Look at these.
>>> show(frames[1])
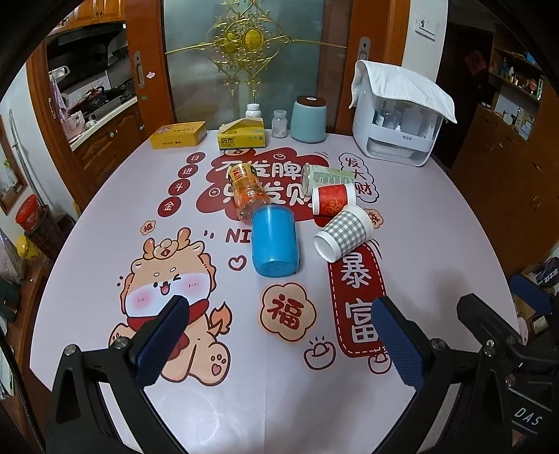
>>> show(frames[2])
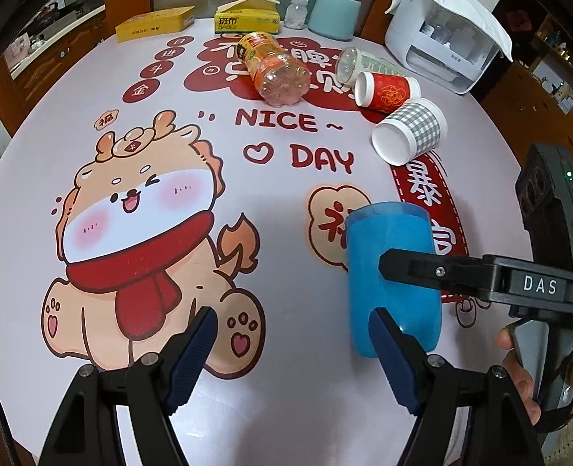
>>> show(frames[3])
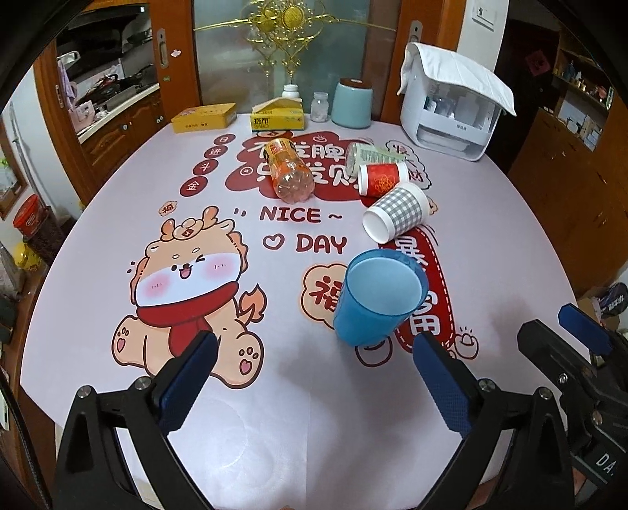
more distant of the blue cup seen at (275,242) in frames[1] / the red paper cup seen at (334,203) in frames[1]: the red paper cup
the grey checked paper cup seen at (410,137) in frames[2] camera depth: 211 millimeters
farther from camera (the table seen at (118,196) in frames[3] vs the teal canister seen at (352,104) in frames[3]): the teal canister
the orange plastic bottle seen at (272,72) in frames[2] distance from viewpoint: 215 millimeters
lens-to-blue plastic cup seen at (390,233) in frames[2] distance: 146 millimeters
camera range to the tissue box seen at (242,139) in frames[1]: 548 millimeters
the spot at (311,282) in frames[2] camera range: 181 millimeters
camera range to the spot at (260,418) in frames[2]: 132 millimeters
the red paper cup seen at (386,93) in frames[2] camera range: 258 millimeters
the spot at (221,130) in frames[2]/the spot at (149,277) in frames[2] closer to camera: the spot at (149,277) in frames[2]
